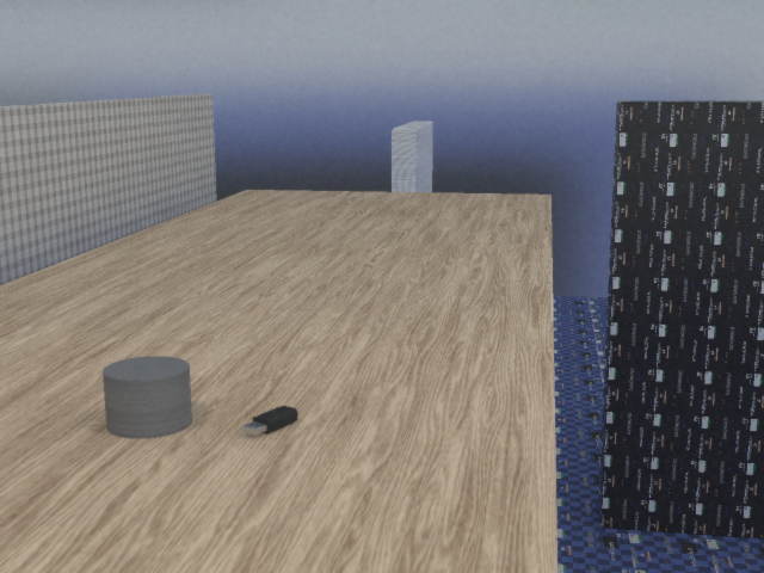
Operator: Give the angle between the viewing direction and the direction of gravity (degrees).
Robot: 78 deg.
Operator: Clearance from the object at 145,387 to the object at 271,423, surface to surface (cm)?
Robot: 4.4 centimetres.
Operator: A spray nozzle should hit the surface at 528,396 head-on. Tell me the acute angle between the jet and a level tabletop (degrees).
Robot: 90 deg.
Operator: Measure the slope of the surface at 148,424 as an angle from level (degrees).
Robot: 90 deg.
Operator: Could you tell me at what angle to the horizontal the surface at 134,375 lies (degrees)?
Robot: 1 deg.
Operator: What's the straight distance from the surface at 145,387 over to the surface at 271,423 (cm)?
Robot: 8.8 centimetres.
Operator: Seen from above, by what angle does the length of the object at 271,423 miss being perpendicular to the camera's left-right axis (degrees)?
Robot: 35 deg.
